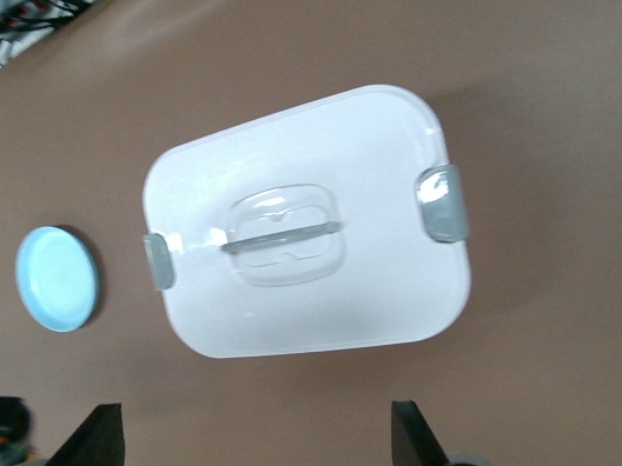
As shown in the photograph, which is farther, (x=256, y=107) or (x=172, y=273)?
(x=256, y=107)

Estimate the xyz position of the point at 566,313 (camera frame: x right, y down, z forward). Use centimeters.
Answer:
(28.3, 9.0, 51.5)

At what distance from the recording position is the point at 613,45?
18.87 inches

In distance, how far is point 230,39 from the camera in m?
0.624

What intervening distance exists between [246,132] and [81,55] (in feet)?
1.444

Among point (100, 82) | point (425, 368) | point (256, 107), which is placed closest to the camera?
point (425, 368)

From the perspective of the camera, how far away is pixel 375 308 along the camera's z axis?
433mm

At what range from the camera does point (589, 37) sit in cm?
48.5

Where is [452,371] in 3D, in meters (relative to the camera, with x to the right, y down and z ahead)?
(0.174, 0.170, 0.563)

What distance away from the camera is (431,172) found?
1.308 feet

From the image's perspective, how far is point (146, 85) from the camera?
0.679 metres

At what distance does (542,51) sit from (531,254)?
8.65 inches

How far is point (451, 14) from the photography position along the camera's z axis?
1.731 feet

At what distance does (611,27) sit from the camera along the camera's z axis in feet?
1.569

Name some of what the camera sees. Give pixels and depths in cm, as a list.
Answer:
- box (309, 226): 44.5 cm

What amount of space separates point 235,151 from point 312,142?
0.084 metres

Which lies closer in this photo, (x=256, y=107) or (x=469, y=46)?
(x=469, y=46)

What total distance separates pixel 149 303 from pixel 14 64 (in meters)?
0.485
